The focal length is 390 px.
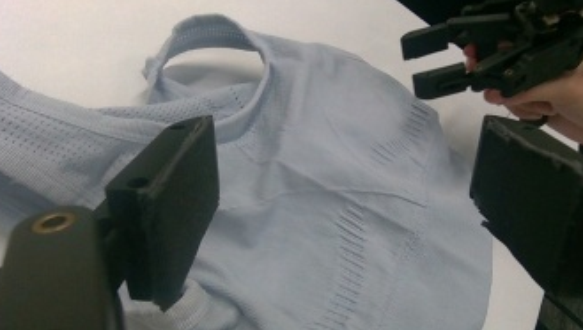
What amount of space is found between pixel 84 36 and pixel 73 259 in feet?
1.056

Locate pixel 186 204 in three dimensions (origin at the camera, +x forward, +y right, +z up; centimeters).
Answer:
(9.1, -2.4, -0.9)

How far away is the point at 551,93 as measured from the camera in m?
0.302

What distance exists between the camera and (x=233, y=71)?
0.360 meters

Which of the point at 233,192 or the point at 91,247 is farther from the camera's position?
the point at 233,192

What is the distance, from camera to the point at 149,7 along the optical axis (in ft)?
1.235

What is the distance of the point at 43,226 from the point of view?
0.241 ft

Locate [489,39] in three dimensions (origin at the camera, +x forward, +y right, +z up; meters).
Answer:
(0.316, 0.168, 0.106)

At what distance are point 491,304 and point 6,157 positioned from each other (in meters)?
0.336

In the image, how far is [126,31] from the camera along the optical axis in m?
0.349

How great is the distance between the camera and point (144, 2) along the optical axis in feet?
1.242

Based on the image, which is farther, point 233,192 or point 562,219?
point 233,192

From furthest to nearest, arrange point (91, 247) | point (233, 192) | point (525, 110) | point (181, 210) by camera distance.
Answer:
point (525, 110) > point (233, 192) > point (181, 210) > point (91, 247)

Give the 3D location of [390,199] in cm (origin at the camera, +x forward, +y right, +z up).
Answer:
(29.6, 7.8, -2.7)

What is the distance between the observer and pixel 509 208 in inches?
3.57

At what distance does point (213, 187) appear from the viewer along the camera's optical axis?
0.355 feet

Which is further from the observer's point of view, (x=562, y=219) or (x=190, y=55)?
(x=190, y=55)

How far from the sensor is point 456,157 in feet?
1.225

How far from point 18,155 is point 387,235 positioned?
23.4 centimetres

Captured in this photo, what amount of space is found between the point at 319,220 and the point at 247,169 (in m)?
0.064

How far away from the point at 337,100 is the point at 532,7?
170 mm

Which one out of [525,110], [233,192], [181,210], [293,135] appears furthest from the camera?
[525,110]

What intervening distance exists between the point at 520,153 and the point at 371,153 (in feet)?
0.774
